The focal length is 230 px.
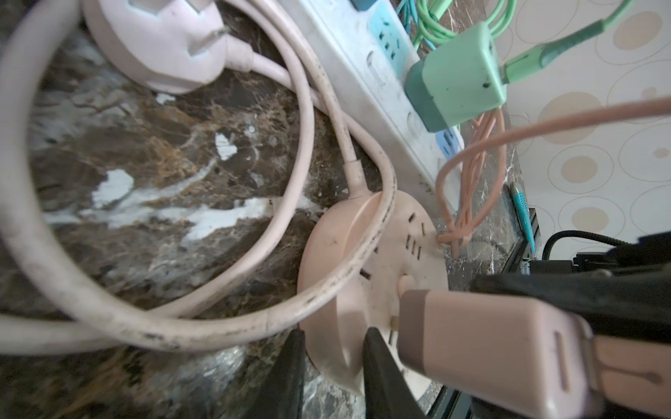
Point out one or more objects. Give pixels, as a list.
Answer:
- round pink socket (374,261)

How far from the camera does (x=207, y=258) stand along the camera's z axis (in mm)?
88

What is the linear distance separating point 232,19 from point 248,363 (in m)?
0.14

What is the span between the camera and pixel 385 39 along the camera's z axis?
0.14 m

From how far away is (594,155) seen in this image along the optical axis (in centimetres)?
51.4

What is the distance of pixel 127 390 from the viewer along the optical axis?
2.74 inches

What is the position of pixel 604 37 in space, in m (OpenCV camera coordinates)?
(0.550, -0.326, 0.475)

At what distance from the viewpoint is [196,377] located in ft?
0.27

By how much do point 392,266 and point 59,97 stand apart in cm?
13.3

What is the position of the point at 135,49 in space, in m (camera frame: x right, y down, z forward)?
(-0.056, -0.042, 0.067)

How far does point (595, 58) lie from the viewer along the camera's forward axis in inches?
19.21

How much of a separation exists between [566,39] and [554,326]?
5.11 inches

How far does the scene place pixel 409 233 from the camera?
13.2cm

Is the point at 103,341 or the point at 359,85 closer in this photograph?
the point at 103,341

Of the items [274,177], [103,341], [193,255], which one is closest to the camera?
[103,341]

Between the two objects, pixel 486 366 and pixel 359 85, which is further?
pixel 359 85

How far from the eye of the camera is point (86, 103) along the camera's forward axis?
72mm

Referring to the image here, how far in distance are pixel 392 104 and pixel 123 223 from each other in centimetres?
13.2
